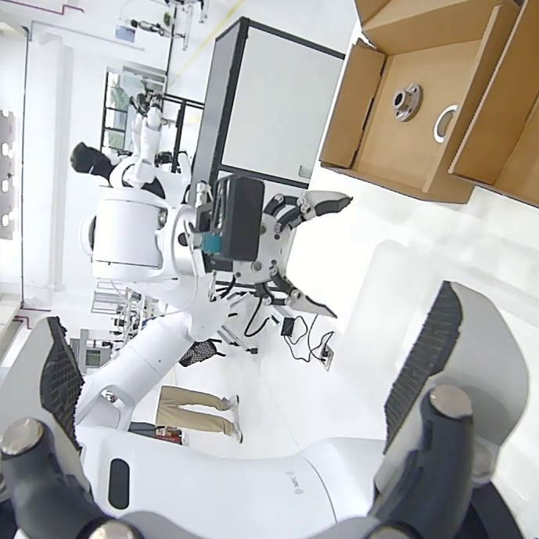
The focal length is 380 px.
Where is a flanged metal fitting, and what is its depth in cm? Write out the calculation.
Position in the image: (404, 101)
Endpoints: (399, 120), (414, 83)
Apparent size = sqrt((414 - 399)^2 + (120 - 83)^2) = 40 px
Actual size ≈ 5.8 cm
Distance from the camera = focal length * actual size / apparent size = 380 * 5.8 / 40 = 55.1 cm
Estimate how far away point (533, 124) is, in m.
0.39
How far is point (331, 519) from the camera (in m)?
0.46
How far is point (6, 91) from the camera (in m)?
4.82
